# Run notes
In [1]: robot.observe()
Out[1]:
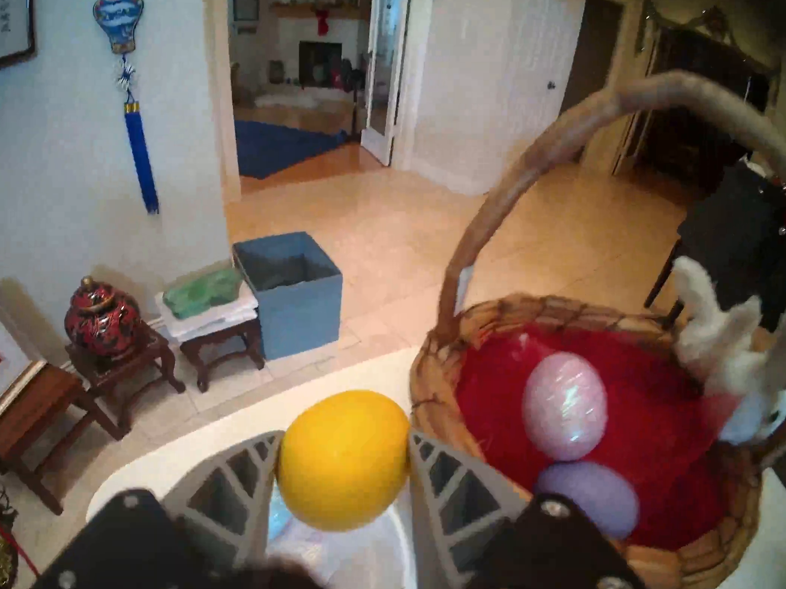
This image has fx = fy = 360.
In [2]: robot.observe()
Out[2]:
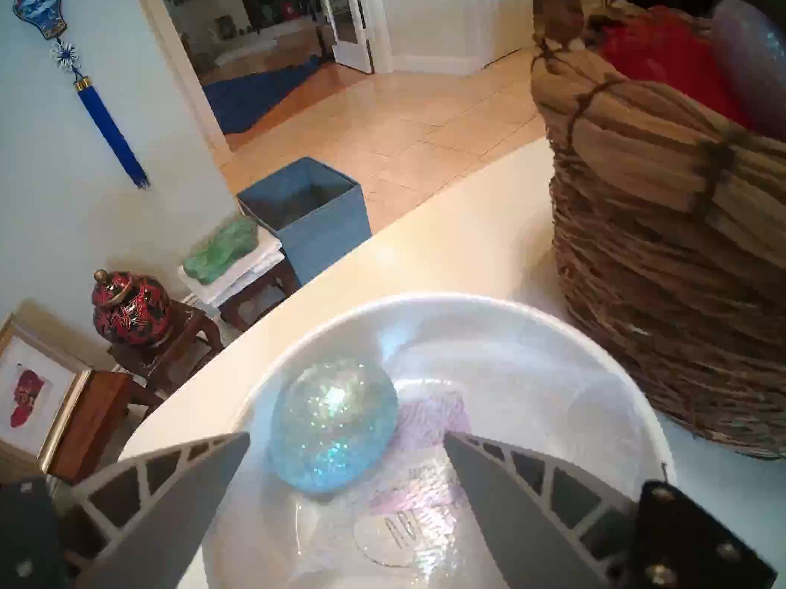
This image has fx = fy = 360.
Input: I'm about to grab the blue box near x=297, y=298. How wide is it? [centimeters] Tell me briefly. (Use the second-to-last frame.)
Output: Width-wise, the blue box near x=297, y=298 comes in at 32.0 centimetres.
